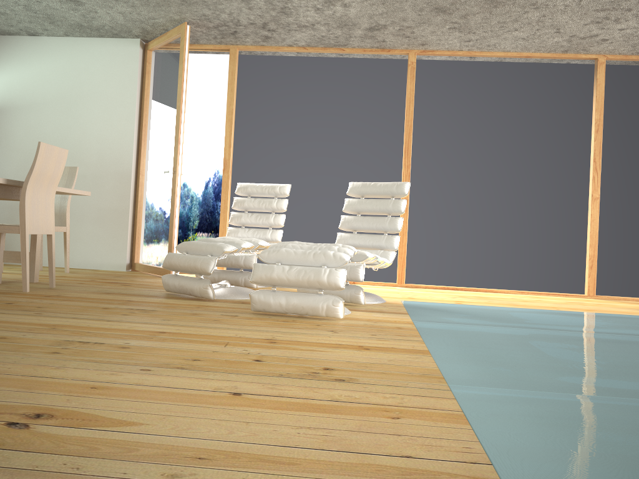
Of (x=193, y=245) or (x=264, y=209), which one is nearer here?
(x=193, y=245)

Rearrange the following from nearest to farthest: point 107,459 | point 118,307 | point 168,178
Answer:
point 107,459 < point 118,307 < point 168,178

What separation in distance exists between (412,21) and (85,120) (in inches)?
138

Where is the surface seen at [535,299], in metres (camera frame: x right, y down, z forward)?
(1.99, 0.71, 5.10)

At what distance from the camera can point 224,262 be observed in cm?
463

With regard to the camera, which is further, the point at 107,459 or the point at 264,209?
the point at 264,209

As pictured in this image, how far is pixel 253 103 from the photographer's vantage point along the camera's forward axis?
5855 mm

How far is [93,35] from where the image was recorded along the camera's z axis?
581 centimetres

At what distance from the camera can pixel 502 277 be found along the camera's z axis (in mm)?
5597

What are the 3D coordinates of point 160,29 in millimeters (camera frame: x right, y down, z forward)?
(-1584, -1929, 5517)

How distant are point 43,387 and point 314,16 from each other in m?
4.16

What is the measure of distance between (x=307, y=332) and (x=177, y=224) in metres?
2.82

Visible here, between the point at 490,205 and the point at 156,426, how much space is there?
190 inches

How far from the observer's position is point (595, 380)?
6.79 feet

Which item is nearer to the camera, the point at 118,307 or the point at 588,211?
the point at 118,307

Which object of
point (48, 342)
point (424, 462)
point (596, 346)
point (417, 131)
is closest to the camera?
point (424, 462)

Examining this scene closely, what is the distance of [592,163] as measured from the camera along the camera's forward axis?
5.55 metres

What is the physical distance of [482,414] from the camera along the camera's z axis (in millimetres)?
1586

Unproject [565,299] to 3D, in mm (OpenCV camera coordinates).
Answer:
(2333, 730, 5256)

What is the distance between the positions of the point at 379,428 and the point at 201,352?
38.5 inches

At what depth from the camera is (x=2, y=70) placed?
5.94m

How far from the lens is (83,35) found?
5825 mm

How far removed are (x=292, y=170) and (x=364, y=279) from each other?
136 cm
